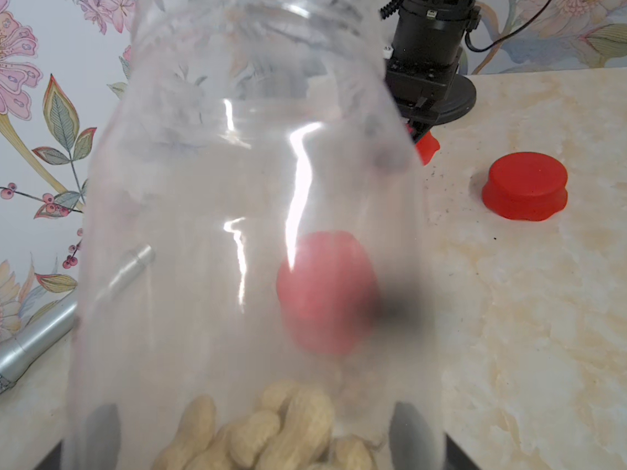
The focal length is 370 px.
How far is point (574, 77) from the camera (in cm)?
49.7
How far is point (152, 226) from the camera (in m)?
0.08
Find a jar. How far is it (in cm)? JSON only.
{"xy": [258, 435], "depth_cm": 4.6}
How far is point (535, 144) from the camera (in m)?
0.44
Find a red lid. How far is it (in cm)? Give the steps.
Location: (523, 193)
Endpoints: (523, 219), (527, 152)
Size in the image = √((527 - 523)² + (219 - 152)²) = 67 px
Actual size ≈ 6.9 cm
Distance from the camera = focal length · actual size / size in the image = 370 · 6.9 / 67 = 38.1 cm
